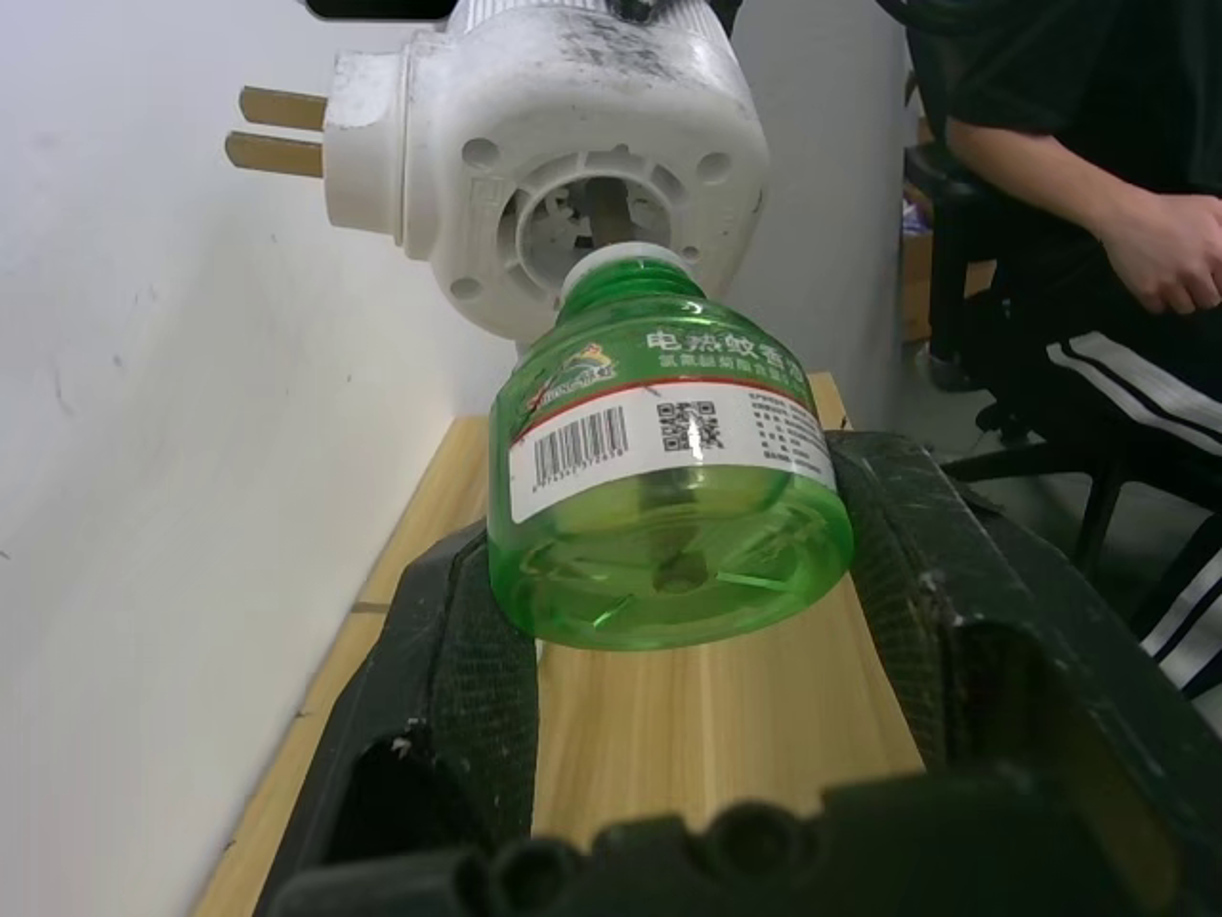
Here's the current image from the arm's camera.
[INFO] the green bottle near (669, 511) - width (millimetres): 38
[INFO] the green bottle near (669, 511) z distance from camera (millimetres): 72
[INFO] distance from the green bottle near (669, 511) to the white cap near (625, 249) (millimetres): 45
[INFO] measured depth of the white cap near (625, 249) (millimetres): 103
